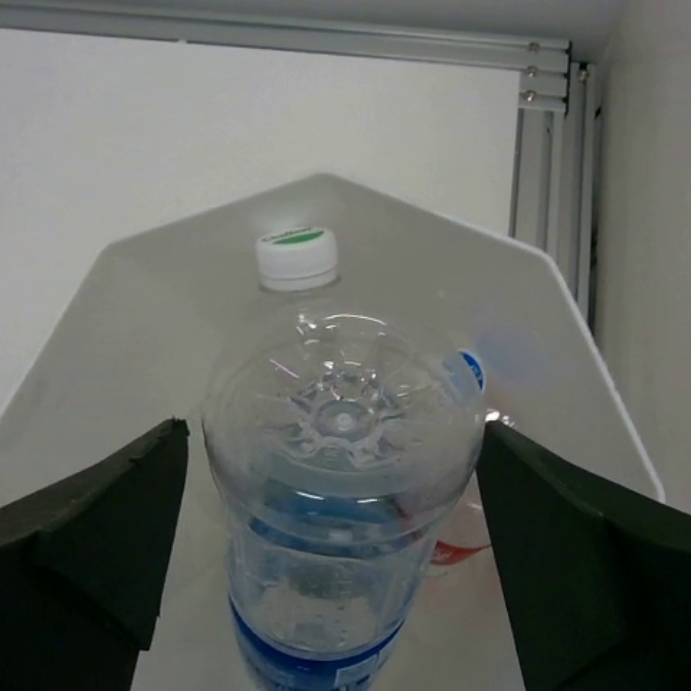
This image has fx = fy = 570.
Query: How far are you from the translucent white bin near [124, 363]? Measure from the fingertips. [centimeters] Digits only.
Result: 11.2
